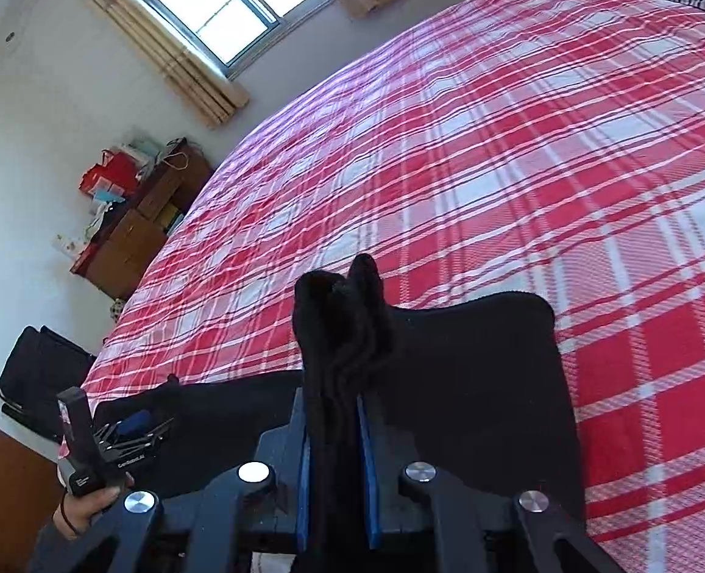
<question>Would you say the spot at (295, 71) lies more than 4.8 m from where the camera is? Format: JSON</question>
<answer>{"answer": false}</answer>
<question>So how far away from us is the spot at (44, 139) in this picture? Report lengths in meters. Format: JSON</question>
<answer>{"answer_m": 2.01}</answer>
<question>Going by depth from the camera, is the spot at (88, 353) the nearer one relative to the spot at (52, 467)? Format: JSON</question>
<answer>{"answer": false}</answer>
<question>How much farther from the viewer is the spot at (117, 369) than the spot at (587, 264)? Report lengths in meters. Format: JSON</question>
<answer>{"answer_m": 0.47}</answer>
